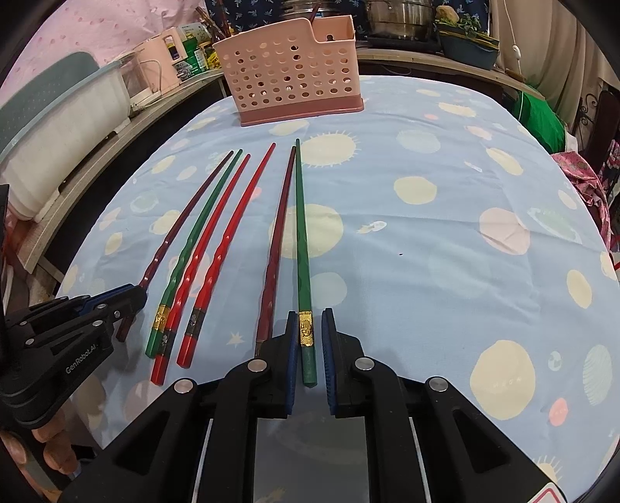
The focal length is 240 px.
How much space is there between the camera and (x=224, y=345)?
13.0cm

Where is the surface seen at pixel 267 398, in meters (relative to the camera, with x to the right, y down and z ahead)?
(-0.013, 0.042, 0.063)

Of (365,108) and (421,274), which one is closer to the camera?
(421,274)

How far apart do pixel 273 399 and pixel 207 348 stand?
3.39 inches

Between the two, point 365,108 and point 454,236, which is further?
point 365,108

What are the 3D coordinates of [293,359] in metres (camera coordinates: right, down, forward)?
(-0.007, 0.036, 0.081)

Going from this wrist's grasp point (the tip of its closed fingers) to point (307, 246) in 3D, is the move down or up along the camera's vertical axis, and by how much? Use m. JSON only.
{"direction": "up", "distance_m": 0.046}

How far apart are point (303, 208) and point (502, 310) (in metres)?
0.157

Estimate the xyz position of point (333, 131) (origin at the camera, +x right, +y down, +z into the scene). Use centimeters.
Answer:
(2.5, -14.8, 24.9)

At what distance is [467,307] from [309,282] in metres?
0.097

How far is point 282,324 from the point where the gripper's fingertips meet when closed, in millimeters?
18

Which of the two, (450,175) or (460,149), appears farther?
(460,149)

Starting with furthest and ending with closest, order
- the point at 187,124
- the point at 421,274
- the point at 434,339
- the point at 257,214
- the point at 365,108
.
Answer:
the point at 187,124 > the point at 365,108 > the point at 257,214 > the point at 421,274 > the point at 434,339

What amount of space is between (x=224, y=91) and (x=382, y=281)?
0.865m

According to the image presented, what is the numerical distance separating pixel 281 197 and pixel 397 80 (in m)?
0.424

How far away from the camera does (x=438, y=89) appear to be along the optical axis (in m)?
0.330

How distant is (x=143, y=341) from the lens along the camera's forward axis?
0.454 feet

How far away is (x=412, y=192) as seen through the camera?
0.173 m

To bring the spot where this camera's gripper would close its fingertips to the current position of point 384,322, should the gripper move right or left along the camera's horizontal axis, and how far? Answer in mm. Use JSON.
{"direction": "right", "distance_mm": 38}

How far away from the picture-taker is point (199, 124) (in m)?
0.385

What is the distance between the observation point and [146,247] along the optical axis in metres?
0.196

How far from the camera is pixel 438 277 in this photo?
0.130 metres

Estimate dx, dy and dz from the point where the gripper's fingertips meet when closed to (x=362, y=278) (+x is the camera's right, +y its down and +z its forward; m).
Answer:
(0.029, -0.025, 0.011)

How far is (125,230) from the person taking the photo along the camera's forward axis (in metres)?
0.224

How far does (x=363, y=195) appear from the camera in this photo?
179mm

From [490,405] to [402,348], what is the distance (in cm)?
6.4

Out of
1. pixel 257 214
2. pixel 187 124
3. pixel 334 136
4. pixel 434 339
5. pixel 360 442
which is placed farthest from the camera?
pixel 187 124
